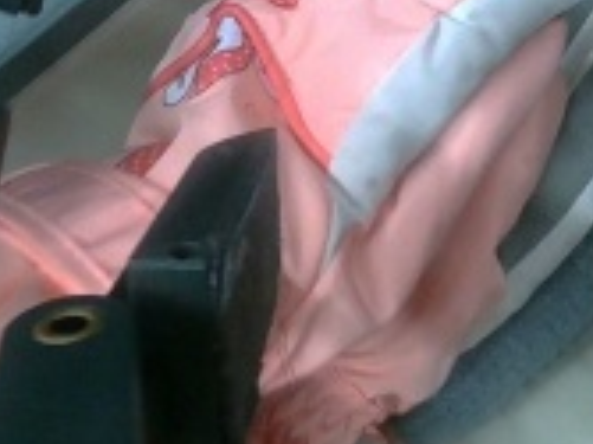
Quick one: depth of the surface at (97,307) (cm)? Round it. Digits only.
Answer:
7
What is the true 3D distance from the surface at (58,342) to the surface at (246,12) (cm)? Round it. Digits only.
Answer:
11
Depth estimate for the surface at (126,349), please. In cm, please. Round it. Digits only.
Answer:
7
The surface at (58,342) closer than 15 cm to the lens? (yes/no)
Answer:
yes
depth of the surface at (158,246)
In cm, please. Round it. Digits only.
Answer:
8
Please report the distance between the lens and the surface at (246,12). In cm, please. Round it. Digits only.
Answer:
16
